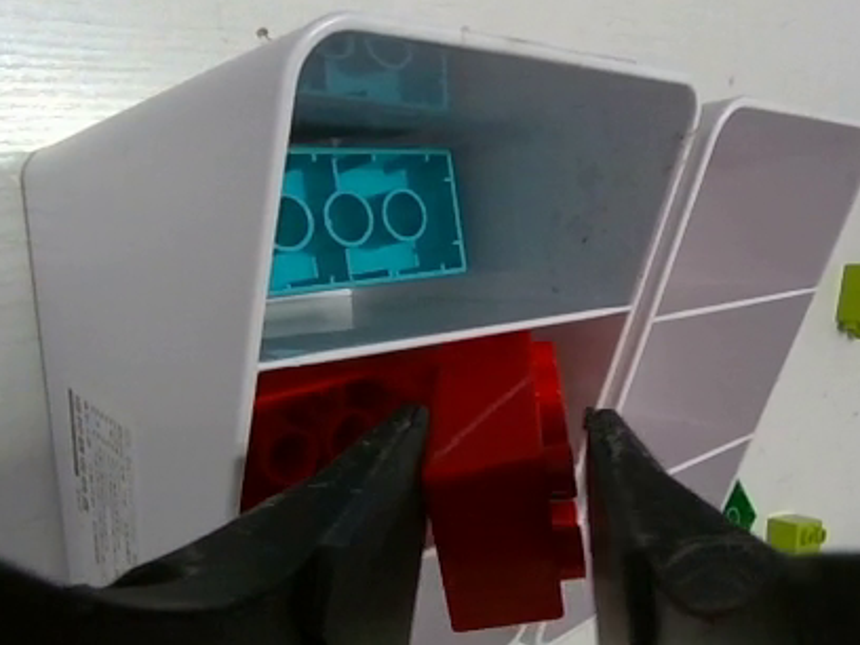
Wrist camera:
Prompt: If you rotated this photo by 180 degrees, would the light blue lego seen at (367, 218) be the lower of the two, compared with the red lego seen at (498, 473)?
1: no
2: yes
Response: 2

Prompt: To bring the light blue lego seen at (367, 218) horizontally closer to the red lego seen at (498, 473), is moving it rightward in the image the wrong way?
1: no
2: yes
Response: 1

Prompt: If every pixel's x is replaced by the image width minus x, which side of the light blue lego seen at (367, 218) does the red lego seen at (498, 473) land on, right or left?
1: right
2: left
Response: 2

